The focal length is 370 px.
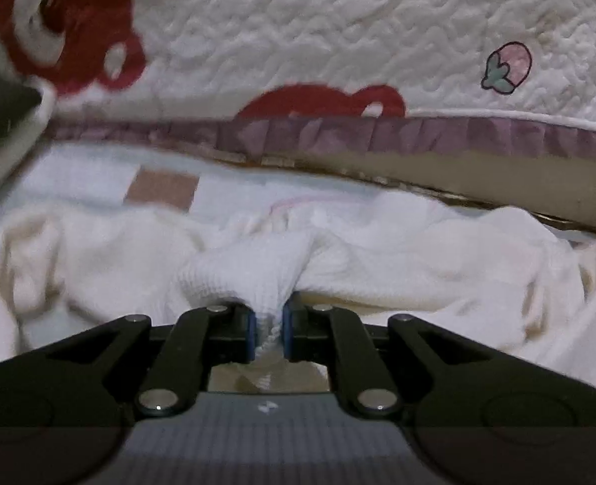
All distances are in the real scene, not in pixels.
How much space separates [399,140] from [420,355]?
39.7cm

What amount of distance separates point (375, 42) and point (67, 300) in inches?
15.12

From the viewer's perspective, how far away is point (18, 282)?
213 millimetres

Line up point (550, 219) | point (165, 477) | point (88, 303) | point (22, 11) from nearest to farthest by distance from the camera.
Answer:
point (165, 477) < point (88, 303) < point (22, 11) < point (550, 219)

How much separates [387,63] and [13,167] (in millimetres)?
433

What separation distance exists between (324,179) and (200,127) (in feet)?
0.538

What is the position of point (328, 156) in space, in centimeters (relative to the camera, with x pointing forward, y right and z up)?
(45.1, 3.8, 10.5)

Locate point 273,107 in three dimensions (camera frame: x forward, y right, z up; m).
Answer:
(0.408, -0.027, 0.154)

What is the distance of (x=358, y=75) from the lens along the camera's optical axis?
38.3 centimetres

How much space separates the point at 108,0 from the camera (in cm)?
31.0

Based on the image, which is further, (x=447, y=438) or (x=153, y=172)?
(x=153, y=172)

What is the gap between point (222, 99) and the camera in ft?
1.314

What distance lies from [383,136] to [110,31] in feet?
1.136

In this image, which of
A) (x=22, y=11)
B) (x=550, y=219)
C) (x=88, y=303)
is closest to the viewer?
(x=88, y=303)

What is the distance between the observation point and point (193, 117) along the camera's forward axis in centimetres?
41.4

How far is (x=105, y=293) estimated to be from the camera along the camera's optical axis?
235 mm

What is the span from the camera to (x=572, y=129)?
0.401 metres

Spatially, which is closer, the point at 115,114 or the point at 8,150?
the point at 8,150

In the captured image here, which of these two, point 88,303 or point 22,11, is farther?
point 22,11

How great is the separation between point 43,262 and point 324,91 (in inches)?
13.03

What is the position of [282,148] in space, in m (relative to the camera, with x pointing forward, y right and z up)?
(0.443, -0.019, 0.113)

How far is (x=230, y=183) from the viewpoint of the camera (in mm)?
403

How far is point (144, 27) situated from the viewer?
33.9 cm
